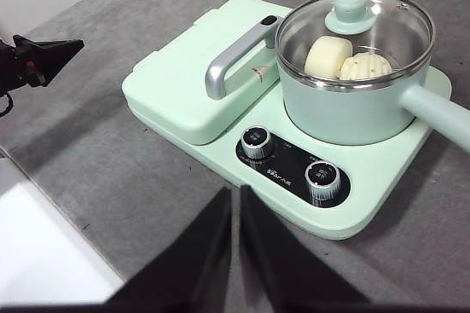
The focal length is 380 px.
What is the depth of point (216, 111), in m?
0.44
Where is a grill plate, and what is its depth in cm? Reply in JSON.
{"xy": [202, 86], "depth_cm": 47.6}
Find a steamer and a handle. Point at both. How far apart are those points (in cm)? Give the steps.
Steamer: pixel (355, 86), depth ≈ 35.2 cm
Handle: pixel (449, 121), depth ≈ 33.6 cm
Difference across the image ≈ 8.2 cm
Depth difference = 35.2 - 33.6 = 1.6 cm
Distance = √(difference across the image² + depth difference²) = √(8.2² + 1.6²) = 8.4 cm
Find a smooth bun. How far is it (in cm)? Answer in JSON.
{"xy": [328, 56], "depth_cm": 41.7}
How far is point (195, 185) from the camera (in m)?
0.48
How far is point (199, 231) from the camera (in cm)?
9.1
